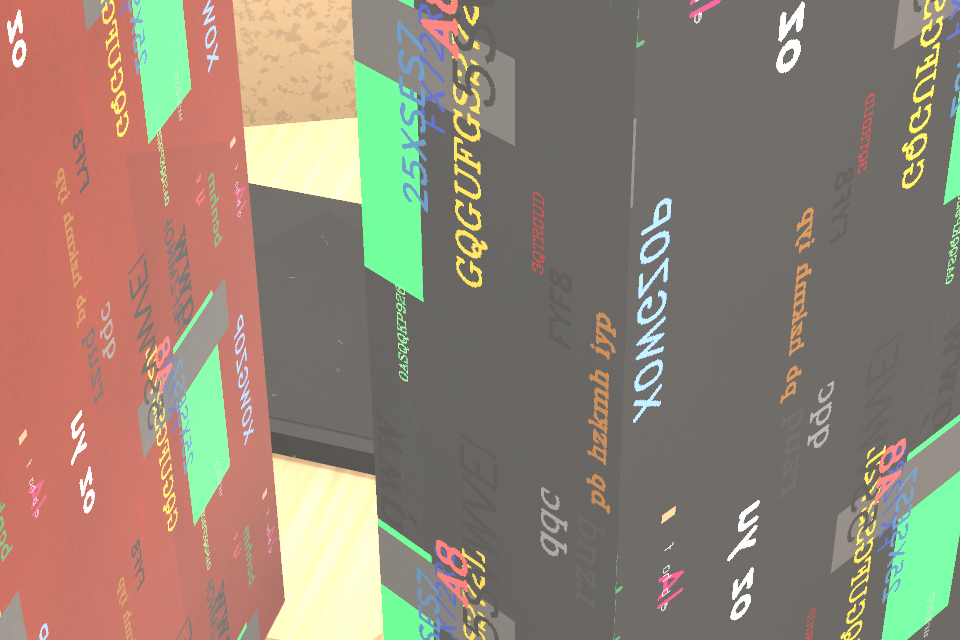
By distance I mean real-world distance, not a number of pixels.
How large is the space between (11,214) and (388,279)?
0.045m

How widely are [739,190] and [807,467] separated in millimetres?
48

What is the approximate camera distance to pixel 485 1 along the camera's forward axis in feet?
0.669

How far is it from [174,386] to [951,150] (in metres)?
0.117

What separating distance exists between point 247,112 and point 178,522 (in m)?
0.187

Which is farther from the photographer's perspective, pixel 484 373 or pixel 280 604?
pixel 280 604

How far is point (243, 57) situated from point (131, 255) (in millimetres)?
202

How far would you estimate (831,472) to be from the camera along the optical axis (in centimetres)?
25.6

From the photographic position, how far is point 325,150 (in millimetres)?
483

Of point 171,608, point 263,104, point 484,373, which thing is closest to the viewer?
point 484,373

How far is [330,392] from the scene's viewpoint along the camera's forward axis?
404mm

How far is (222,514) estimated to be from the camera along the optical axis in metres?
0.335

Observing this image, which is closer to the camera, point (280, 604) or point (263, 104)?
point (280, 604)

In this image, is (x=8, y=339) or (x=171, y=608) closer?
(x=8, y=339)

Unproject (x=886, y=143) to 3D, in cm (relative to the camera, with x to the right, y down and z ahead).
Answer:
(4.2, -1.8, 23.1)

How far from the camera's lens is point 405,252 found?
232 millimetres

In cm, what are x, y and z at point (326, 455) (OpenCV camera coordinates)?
(-2.7, 2.4, 39.7)

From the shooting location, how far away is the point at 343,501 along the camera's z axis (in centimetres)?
39.3

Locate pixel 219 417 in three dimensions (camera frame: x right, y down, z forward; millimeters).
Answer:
(-38, 14, 326)

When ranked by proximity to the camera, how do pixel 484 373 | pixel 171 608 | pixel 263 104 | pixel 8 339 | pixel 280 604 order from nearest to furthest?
1. pixel 484 373
2. pixel 8 339
3. pixel 171 608
4. pixel 280 604
5. pixel 263 104

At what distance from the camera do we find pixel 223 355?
12.73 inches

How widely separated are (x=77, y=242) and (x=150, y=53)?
1.09 inches

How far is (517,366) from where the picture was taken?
0.226 meters
